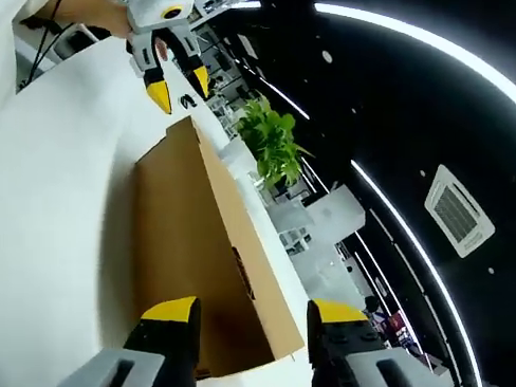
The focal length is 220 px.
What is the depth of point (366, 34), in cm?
171.3
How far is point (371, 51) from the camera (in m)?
1.851
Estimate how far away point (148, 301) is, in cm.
16.2
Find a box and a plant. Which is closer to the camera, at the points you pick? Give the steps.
Box: pixel (199, 249), depth ≈ 16.5 cm
Plant: pixel (264, 130), depth ≈ 75.5 cm
Compare the depths: 16.5 < 75.5
Closer: box
